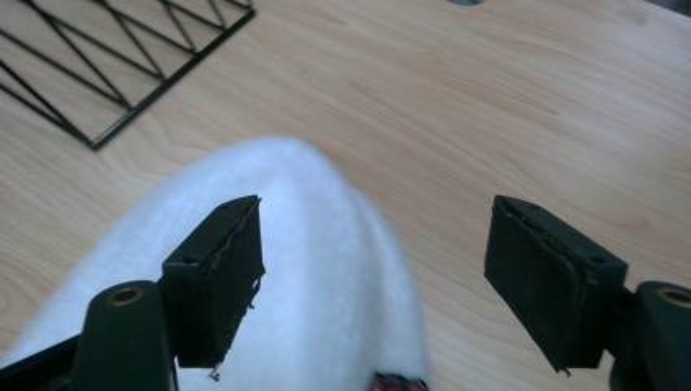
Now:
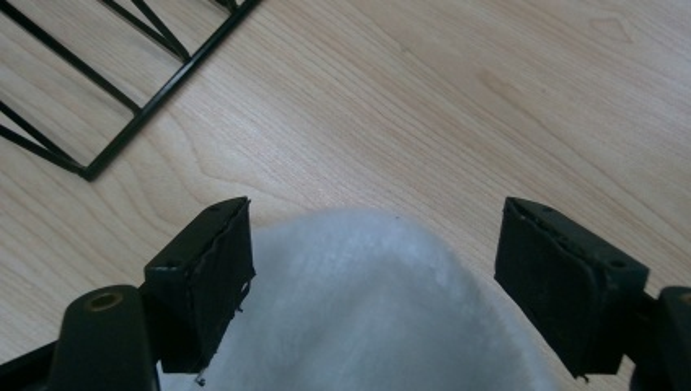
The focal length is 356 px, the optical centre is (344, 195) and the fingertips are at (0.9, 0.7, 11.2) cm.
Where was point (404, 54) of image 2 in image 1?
[303, 75]
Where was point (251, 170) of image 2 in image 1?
[205, 140]
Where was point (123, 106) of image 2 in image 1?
[120, 109]
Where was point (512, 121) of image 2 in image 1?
[372, 106]
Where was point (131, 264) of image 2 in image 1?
[121, 198]
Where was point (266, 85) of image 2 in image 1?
[215, 94]
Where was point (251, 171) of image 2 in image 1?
[205, 141]
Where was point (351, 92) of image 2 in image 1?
[269, 95]
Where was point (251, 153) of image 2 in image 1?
[205, 131]
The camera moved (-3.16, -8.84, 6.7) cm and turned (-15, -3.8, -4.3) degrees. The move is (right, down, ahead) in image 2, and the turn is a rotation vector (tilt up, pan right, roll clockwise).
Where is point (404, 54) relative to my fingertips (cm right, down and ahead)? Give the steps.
Same point in image 1: (303, 75)
Lens distortion: small
Without the rotation = (303, 75) rotated by (15, 3.8, 4.3) degrees = (337, -43)
Shift in y = -43 − 54 = -97 px
Pixels from centre = -43 − 195 = -238 px
Depth = (focal length × move down − pixels from centre × move ahead) / shift = (356 × (-8.84) − (-238) × 6.7) / (-97) = (-3147.04 − (-1594.6)) / (-97) = -1552.44 / (-97) = 16.0 cm
Right of the camera = (x − centre x) × depth / focal length = (404 − 344) × 16.0 / 356 = 2.7 cm
Down from the camera = (y − centre y) × depth / focal length = (54 − 195) × 16.0 / 356 = -6.3 cm
Offset = (right, down, depth) − fingertips = (2.7, -6.3, 16.0) − (0.9, 0.7, 11.2) = (1.8, -7.0, 4.8) cm
Is that point where the fingertips would close? no
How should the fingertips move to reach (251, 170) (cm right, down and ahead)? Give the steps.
Same point in image 1: (205, 140)
Lens distortion: small
Without the rotation = (205, 140) rotated by (15, 3.8, 4.3) degrees = (230, 30)
Shift in y = 30 − 170 = -140 px
Pixels from centre = 30 − 195 = -165 px
Depth = (focal length × move down − pixels from centre × move ahead) / shift = (356 × (-8.84) − (-165) × 6.7) / (-140) = (-3147.04 − (-1105.5)) / (-140) = -2041.54 / (-140) = 14.6 cm
Right of the camera = (x − centre x) × depth / focal length = (251 − 344) × 14.6 / 356 = -3.8 cm
Down from the camera = (y − centre y) × depth / focal length = (170 − 195) × 14.6 / 356 = -1.0 cm
Offset = (right, down, depth) − fingertips = (-3.8, -1.0, 14.6) − (0.9, 0.7, 11.2) = (-4.7, -1.7, 3.4) cm
Is that point where the fingertips would close? no
